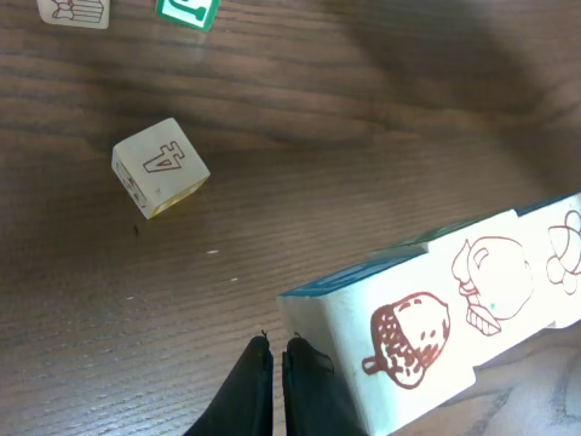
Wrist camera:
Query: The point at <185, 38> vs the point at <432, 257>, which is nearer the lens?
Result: The point at <432, 257> is the nearer one.
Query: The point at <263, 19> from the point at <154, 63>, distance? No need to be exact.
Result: Close to 0.08 m.
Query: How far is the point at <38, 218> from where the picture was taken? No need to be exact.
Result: The point at <38, 218> sits about 0.17 m away.
